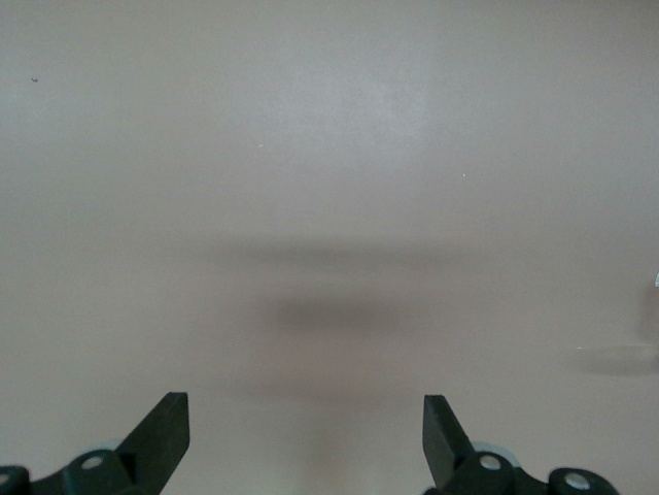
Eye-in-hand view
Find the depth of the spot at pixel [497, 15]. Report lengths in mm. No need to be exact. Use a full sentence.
The scene depth at the spot at pixel [497, 15] is 488 millimeters.
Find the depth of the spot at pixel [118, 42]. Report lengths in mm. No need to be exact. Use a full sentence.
The scene depth at the spot at pixel [118, 42] is 509 millimeters.
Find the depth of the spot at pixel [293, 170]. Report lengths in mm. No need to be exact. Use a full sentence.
The scene depth at the spot at pixel [293, 170] is 538 millimeters.
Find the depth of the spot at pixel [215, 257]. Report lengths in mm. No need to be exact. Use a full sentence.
The scene depth at the spot at pixel [215, 257] is 569 millimeters.
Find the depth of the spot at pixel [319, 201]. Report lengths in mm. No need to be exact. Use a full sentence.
The scene depth at the spot at pixel [319, 201] is 546 millimeters.
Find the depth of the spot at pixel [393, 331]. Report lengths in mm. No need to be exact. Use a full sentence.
The scene depth at the spot at pixel [393, 331] is 584 millimeters.
